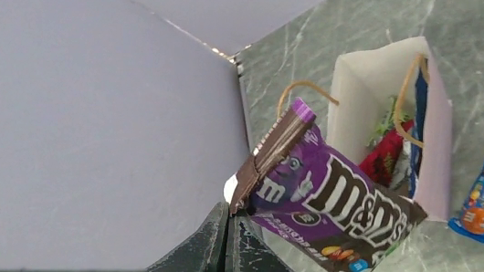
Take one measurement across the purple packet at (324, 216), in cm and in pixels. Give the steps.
Actual span ~ 4.4 cm
Edge pixels: (300, 248), (361, 170)
Span in the image = sqrt((361 - 300)**2 + (248 - 170)**2) = 99 px
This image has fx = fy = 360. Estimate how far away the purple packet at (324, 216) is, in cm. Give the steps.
Distance from the camera = focal length * actual span / span in the image = 360 * 4.4 / 99 = 16.0 cm
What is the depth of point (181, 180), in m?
0.542
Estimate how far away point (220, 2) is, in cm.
62.9
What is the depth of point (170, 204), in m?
0.510
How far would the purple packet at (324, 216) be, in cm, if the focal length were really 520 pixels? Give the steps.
Distance from the camera = focal length * actual span / span in the image = 520 * 4.4 / 99 = 23.1 cm
